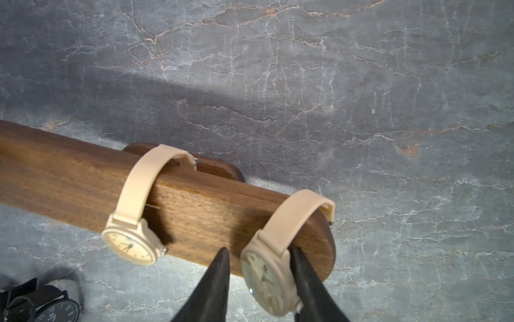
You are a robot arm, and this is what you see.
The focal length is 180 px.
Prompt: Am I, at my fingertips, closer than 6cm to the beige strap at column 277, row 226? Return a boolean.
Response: True

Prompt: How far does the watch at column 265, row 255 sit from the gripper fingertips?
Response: 2.5cm.

